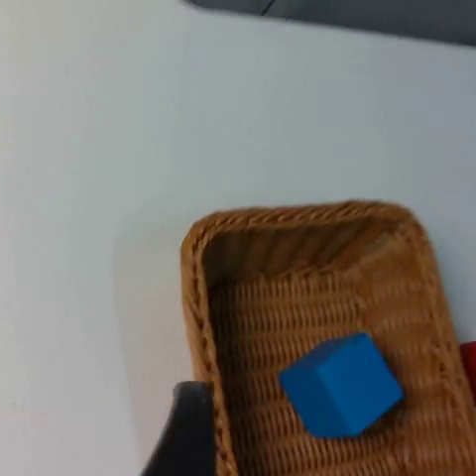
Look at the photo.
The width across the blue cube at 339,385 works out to seven centimetres.
